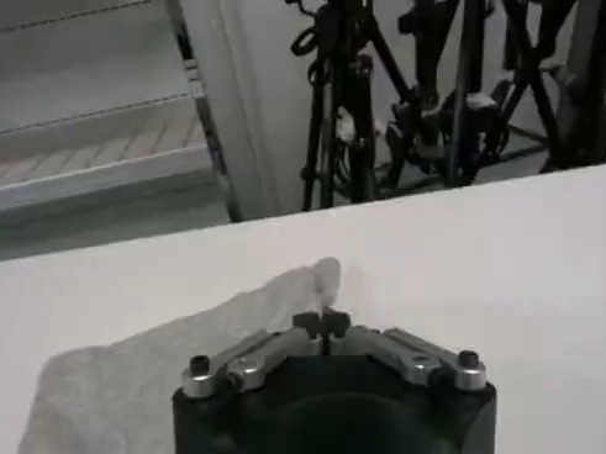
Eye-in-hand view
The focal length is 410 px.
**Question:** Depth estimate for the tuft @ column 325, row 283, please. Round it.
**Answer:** 10 in.

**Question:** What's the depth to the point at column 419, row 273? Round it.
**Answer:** 10 in.

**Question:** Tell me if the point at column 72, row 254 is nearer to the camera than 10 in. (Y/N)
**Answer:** N.

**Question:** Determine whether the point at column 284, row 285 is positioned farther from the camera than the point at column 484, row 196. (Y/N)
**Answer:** N.

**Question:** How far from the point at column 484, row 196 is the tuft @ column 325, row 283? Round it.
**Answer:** 6 in.

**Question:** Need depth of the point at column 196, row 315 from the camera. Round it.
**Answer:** 10 in.

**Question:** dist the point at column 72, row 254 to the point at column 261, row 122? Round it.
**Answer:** 35 in.

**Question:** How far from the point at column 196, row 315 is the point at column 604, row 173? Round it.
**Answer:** 12 in.

